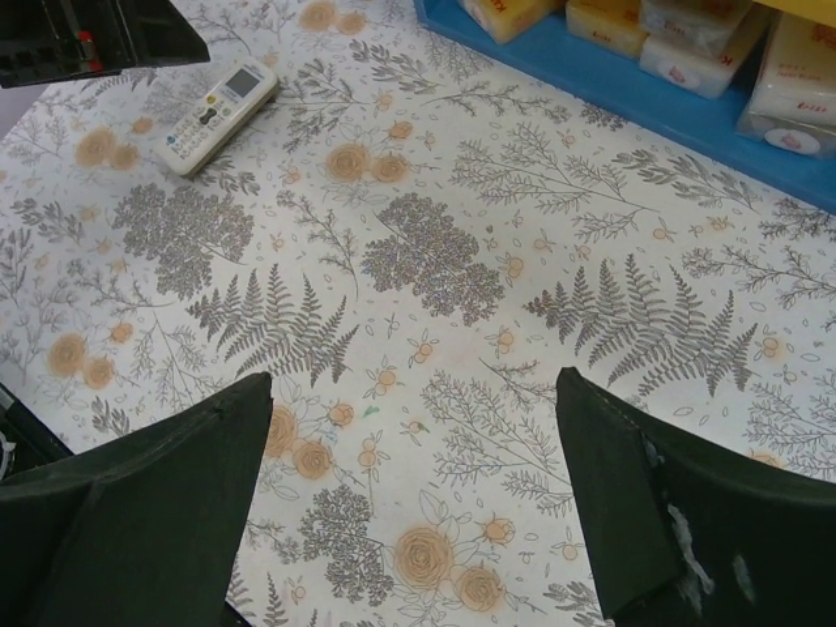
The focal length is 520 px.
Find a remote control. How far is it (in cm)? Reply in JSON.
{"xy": [248, 85], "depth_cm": 47.4}
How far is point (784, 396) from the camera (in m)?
0.334
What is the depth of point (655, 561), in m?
0.088
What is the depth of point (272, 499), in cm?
38.0
